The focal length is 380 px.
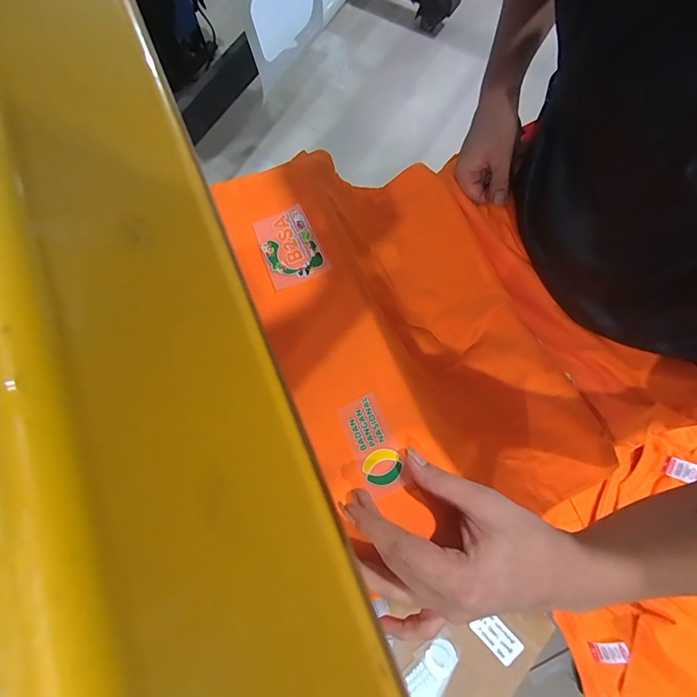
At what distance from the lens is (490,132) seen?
443mm

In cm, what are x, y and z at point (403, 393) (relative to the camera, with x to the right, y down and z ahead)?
(4.6, 3.8, 31.8)

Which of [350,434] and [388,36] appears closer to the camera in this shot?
[350,434]

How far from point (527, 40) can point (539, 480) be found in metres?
0.47

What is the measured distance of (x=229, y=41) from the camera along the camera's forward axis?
59.28 inches

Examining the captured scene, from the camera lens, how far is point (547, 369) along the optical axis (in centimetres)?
41.8

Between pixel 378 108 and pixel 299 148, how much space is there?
325mm

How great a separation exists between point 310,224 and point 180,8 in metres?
1.41

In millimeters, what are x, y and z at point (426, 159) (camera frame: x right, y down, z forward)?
(264, -641, 1277)

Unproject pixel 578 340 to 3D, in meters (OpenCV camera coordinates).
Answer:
(0.254, -0.009, 0.417)

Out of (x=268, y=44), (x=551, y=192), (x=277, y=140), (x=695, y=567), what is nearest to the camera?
(x=695, y=567)

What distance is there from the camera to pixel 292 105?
137.8 centimetres

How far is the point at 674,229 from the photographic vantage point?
0.24 m

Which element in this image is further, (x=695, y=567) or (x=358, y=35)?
(x=358, y=35)

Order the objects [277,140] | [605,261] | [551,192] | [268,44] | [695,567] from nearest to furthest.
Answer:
1. [695,567]
2. [605,261]
3. [551,192]
4. [268,44]
5. [277,140]

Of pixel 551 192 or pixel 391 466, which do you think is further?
pixel 551 192

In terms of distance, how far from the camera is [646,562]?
24.7 centimetres

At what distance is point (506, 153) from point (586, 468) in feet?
1.20

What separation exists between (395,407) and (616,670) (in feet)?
2.11

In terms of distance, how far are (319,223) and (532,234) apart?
22.1 cm

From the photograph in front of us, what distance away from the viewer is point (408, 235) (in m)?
0.50

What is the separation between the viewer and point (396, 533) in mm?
243

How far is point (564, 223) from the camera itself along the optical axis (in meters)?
0.34
